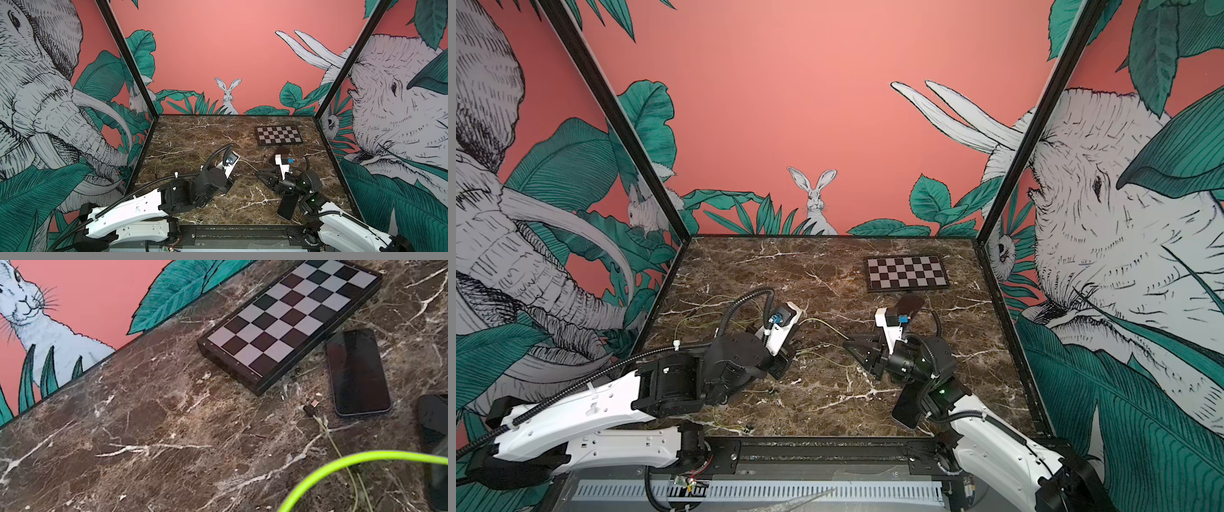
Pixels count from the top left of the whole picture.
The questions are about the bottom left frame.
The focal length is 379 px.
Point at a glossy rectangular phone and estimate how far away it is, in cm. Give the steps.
Pixel: (357, 372)
Edge pixels: (330, 377), (383, 369)
Apparent span = sqrt((383 - 330)**2 + (377 - 369)**2) = 54 px
Actual span ~ 7.2 cm
Depth = focal length * actual span / apparent span = 379 * 7.2 / 54 = 50.5 cm
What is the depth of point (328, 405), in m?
0.51
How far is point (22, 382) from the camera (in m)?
0.63
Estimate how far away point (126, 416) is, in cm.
56.8
